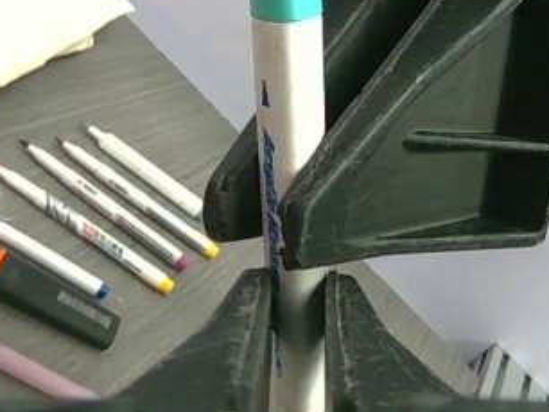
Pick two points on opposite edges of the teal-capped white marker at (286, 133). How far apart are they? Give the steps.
Physical size ≈ 1.2 cm
Edge pixels: (258, 135), (322, 132)
Size in the image = √((322 - 258)² + (135 - 132)²) = 64 px
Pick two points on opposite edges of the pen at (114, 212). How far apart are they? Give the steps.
Physical size ≈ 13.5 cm
Edge pixels: (20, 141), (186, 266)
Size in the image = √((186 - 20)² + (266 - 141)²) = 208 px
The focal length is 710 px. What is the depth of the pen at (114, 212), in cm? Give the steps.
Distance from the camera = focal length × physical size / size in the image = 710 × 13.5 / 208 = 46.1 cm
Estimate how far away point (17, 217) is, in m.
0.415
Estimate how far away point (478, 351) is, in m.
0.695
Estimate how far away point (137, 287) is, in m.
0.437
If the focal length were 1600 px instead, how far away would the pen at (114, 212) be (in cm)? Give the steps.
Distance from the camera = focal length × physical size / size in the image = 1600 × 13.5 / 208 = 103.8 cm
